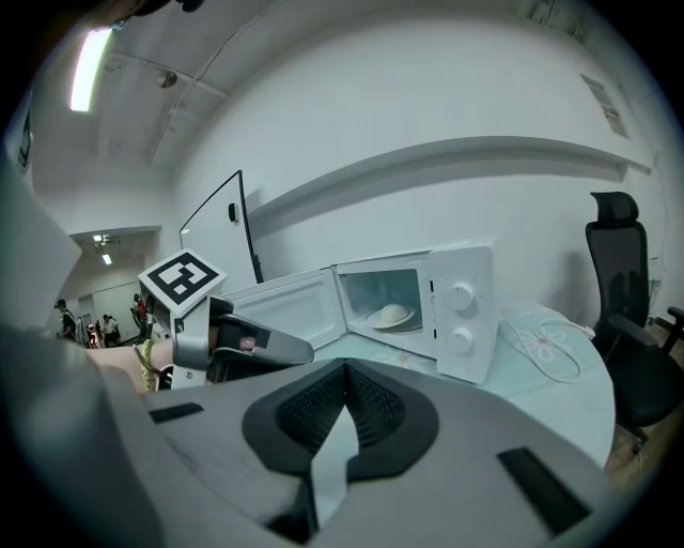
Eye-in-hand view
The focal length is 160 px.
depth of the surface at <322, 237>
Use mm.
I'd say 1039 millimeters.
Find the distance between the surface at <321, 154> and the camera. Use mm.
792 millimeters from the camera.
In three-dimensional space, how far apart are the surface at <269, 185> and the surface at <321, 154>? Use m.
It's about 0.408 meters.
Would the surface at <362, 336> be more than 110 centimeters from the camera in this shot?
no
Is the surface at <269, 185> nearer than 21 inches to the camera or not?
no
